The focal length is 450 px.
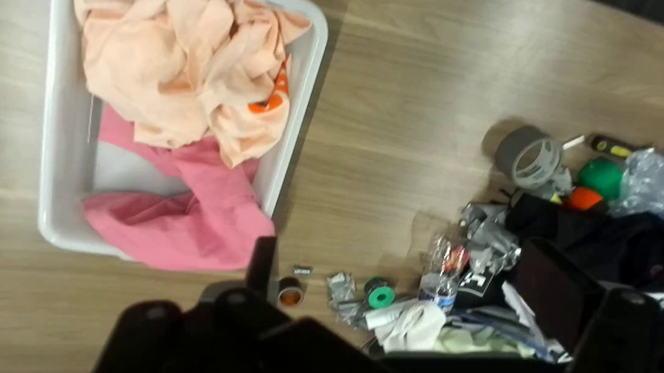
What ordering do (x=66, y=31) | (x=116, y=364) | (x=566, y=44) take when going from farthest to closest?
(x=566, y=44) > (x=66, y=31) > (x=116, y=364)

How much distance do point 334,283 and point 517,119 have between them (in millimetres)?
406

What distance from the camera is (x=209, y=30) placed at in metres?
0.489

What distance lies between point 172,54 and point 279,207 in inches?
11.22

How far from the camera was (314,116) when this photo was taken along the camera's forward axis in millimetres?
641

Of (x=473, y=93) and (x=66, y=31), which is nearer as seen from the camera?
(x=66, y=31)

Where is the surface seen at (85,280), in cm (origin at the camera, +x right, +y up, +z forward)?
(-39.1, -14.9, 69.8)

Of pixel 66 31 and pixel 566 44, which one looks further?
pixel 566 44

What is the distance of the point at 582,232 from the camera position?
2.456 ft

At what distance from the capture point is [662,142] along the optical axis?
797 millimetres

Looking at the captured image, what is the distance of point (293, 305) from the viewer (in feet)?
2.641

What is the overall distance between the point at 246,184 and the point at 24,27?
1.014 feet

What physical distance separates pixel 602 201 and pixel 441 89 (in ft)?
1.133

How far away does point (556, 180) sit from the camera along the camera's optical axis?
2.503 ft

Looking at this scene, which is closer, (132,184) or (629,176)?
(132,184)

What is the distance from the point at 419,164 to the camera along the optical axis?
0.719m

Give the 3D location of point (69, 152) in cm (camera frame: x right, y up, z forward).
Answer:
(-32.3, 4.2, 54.3)

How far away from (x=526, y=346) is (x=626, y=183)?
0.328m

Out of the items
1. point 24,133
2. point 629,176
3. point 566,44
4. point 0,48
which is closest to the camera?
point 0,48

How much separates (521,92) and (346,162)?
11.22 inches

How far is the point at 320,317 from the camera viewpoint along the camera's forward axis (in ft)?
2.778

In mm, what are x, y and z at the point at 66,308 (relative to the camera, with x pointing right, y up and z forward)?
(-434, -201, 719)

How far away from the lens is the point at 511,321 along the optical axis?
83.3 cm
